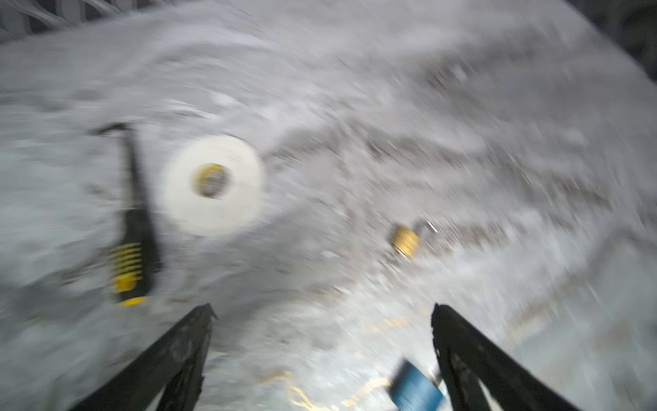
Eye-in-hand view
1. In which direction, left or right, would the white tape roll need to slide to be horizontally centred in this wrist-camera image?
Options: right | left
right
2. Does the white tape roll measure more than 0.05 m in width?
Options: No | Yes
Yes
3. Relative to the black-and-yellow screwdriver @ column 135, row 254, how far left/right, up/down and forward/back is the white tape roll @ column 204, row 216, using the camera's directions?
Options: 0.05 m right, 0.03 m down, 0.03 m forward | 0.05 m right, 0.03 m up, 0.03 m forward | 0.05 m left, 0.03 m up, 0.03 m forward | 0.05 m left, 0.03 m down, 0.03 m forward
0.05 m right, 0.03 m up, 0.03 m forward
